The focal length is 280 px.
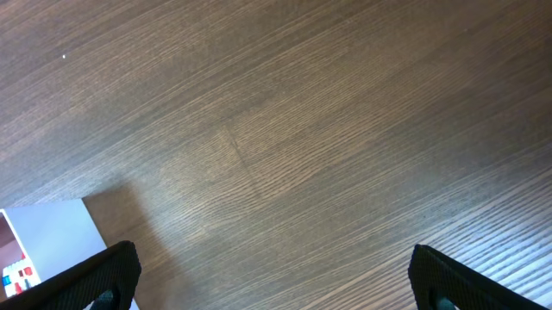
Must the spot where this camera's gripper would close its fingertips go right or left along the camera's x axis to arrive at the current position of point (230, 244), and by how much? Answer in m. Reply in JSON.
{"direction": "left", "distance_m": 0.048}

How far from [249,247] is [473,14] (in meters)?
0.366

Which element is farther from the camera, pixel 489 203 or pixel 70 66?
pixel 70 66

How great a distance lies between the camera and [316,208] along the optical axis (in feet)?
1.026

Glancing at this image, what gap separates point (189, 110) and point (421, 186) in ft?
0.908

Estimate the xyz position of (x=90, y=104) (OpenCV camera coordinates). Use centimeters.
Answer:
(-22.1, -6.0, 33.6)

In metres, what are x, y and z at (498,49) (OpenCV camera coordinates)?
(0.252, -0.117, 0.311)

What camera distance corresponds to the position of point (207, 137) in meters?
0.325

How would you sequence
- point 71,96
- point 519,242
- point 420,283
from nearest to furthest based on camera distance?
1. point 420,283
2. point 519,242
3. point 71,96

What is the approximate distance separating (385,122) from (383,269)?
0.163 m

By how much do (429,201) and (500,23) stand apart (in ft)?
0.711

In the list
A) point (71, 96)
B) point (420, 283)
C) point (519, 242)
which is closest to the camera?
point (420, 283)

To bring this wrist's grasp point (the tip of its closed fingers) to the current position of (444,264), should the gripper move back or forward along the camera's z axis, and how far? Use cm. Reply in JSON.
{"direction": "back", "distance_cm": 1.8}

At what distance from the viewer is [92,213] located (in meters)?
0.328

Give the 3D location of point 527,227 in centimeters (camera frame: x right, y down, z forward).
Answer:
(27.3, 8.0, 29.8)

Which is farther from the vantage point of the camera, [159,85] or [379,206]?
[159,85]

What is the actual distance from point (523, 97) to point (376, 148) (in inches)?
6.70

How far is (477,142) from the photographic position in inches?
12.06

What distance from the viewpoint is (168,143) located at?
32.7 cm

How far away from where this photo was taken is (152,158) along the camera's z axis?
32.8 cm

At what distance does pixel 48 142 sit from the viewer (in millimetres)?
337

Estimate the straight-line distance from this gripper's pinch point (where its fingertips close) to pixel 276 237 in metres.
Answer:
0.227

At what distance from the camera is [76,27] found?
343mm

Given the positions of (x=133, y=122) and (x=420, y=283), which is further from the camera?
(x=133, y=122)

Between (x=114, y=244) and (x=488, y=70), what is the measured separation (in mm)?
471

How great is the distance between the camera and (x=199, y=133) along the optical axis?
32.6 cm

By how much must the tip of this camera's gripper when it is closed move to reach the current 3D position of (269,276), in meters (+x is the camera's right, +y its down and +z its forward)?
(-0.004, 0.103, 0.217)
